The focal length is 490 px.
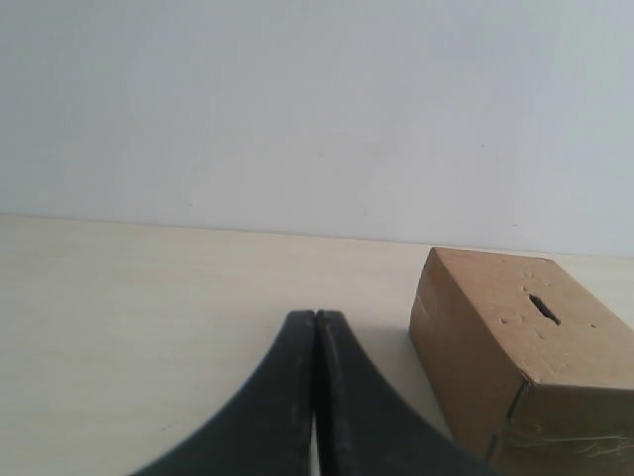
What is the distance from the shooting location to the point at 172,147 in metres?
0.639

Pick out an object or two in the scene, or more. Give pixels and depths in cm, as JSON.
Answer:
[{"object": "box", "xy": [515, 348], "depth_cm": 34.3}]

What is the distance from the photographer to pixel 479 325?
37.5cm

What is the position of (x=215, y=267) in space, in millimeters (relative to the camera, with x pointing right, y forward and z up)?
(-122, 596, -63)

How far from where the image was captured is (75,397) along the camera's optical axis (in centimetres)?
37.9

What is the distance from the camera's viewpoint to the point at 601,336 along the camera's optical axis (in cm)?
37.7

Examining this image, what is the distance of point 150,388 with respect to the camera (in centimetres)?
39.9

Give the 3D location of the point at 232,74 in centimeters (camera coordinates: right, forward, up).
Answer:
(-10.3, 60.9, 17.5)

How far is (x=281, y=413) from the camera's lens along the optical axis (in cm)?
7.3

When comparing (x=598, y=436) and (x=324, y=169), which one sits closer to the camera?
(x=598, y=436)

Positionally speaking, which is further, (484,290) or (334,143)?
(334,143)

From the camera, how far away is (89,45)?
1.873 feet

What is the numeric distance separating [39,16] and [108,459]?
47.5 centimetres

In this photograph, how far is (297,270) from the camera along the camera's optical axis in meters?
0.619

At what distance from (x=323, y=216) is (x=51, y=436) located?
0.448m

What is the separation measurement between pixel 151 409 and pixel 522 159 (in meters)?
0.598

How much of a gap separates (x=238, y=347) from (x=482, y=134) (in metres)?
0.456

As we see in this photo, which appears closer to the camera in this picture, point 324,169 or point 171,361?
point 171,361
